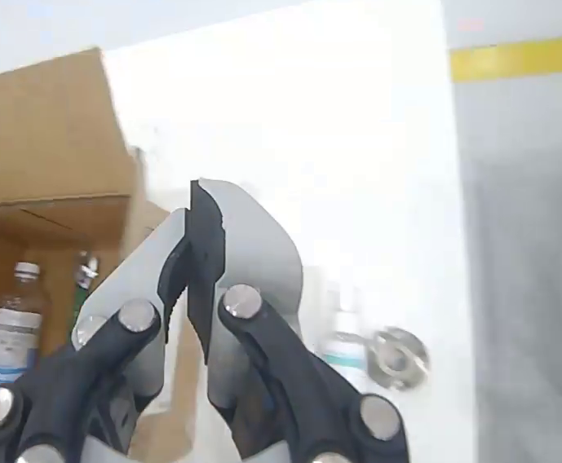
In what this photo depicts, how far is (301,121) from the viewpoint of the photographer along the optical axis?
1.562ft

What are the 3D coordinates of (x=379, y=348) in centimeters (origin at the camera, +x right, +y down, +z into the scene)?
(8.8, 10.7, 38.7)

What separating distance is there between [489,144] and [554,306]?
1.333 ft

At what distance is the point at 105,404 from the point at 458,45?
133.1 centimetres

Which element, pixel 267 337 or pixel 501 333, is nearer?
pixel 267 337

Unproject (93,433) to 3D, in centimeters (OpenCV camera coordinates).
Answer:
(-3.5, 3.8, 6.8)

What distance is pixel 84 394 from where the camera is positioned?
0.07m

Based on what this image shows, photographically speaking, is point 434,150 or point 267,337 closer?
point 267,337

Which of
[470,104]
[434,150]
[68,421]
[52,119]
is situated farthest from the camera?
[470,104]

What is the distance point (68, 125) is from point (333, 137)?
28.7 cm

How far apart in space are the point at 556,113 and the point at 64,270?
1177mm

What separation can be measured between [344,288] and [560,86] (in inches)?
39.69

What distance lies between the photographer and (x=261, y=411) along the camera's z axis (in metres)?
0.08

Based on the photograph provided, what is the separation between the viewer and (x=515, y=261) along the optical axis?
0.98 meters

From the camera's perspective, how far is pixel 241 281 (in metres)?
0.10

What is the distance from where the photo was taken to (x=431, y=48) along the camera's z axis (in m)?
0.46

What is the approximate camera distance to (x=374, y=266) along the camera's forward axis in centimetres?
42.1

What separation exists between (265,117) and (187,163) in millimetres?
117

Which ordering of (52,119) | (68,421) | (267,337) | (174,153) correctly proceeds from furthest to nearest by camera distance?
(174,153), (52,119), (267,337), (68,421)

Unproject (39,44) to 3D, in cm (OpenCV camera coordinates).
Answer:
(-108.7, -85.6, 153.2)

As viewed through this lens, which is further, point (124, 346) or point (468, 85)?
point (468, 85)

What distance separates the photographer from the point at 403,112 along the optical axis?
17.69 inches

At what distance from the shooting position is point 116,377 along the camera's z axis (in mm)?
76
